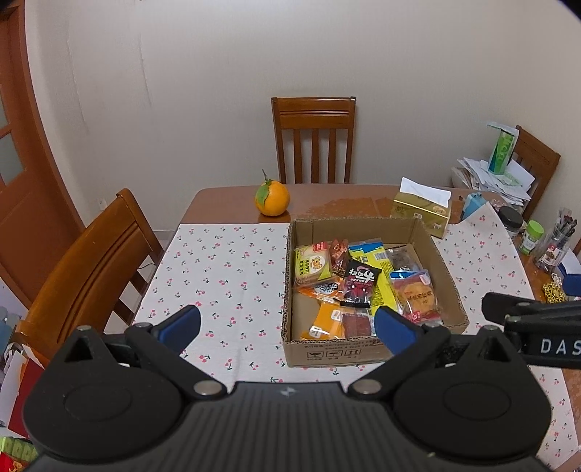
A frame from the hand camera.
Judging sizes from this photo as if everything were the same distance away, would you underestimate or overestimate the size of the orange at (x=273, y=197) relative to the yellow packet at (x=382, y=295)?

Underestimate

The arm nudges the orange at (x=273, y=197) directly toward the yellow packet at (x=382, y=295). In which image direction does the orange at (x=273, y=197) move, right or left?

Right

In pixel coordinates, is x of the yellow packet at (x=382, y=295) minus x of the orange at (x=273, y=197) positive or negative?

Positive

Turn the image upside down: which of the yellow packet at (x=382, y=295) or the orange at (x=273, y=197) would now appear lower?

The orange

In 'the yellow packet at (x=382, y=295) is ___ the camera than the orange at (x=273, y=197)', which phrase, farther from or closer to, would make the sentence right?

Closer to

